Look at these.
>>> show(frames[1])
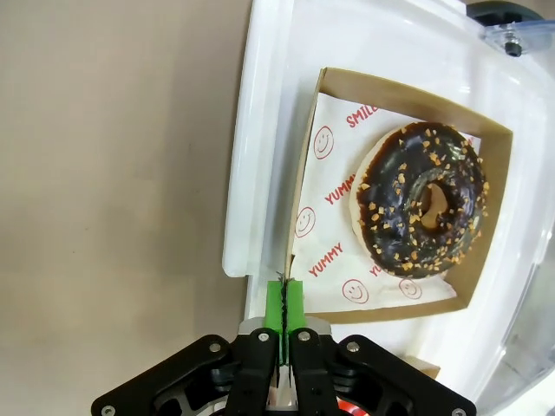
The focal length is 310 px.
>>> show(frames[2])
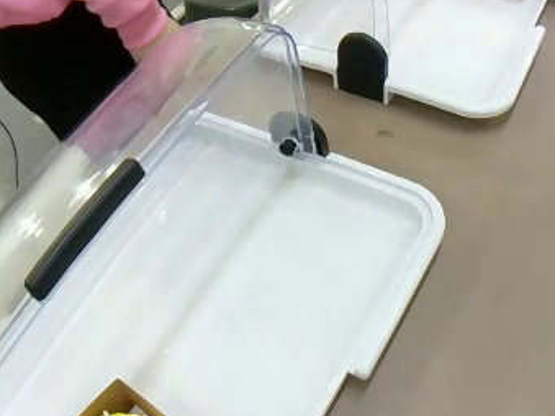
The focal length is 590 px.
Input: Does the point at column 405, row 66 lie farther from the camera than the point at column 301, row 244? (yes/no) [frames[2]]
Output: yes
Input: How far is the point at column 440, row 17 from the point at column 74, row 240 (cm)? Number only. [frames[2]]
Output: 54.7
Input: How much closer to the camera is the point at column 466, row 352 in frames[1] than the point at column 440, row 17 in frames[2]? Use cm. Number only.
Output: 41.7
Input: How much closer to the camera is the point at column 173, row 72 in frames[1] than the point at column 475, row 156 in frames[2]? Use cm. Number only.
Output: 41.0
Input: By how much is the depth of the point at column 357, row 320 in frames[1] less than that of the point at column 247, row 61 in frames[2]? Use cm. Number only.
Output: 23.8
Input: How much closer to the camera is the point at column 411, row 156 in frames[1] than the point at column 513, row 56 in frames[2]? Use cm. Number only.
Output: 45.6
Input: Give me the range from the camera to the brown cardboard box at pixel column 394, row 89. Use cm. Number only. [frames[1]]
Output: 14.0
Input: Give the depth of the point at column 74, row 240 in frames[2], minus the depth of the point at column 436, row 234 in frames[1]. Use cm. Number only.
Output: 13.8
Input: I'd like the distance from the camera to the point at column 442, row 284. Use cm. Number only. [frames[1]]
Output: 20.3
